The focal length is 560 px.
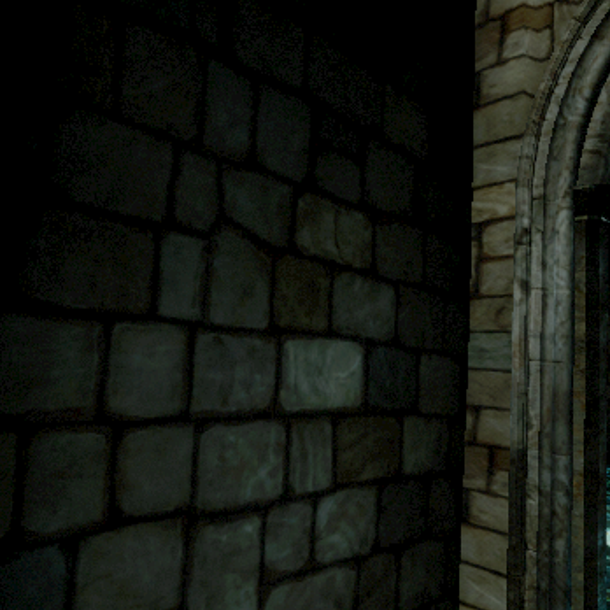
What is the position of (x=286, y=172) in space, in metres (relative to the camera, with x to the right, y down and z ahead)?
(-0.08, -0.60, 2.56)

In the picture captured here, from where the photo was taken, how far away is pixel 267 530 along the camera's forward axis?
2410 millimetres

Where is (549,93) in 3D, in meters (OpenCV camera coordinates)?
(1.44, -1.23, 3.25)

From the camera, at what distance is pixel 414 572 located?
3.07 metres

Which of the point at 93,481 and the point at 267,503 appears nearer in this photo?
the point at 93,481

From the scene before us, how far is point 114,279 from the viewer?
200 cm

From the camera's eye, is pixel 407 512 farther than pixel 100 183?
Yes

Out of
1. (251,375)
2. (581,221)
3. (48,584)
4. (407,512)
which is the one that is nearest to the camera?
(48,584)

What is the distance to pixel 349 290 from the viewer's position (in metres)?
2.82

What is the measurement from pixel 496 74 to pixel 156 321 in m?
2.79

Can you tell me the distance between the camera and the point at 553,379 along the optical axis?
10.2 feet

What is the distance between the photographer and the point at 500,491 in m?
3.25

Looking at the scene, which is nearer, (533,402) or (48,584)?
(48,584)

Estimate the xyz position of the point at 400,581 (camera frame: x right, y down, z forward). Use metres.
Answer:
(0.52, 1.49, 2.99)

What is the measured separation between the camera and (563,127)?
128 inches

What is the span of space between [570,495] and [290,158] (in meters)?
2.39

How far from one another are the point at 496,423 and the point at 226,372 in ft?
6.04

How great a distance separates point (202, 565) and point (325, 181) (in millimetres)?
1769

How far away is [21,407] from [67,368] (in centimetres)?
18

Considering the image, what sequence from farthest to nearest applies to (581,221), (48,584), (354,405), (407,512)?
(581,221) > (407,512) > (354,405) > (48,584)

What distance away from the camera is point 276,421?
2460 millimetres

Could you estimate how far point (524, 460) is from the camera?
3121 mm

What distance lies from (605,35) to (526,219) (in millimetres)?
1096
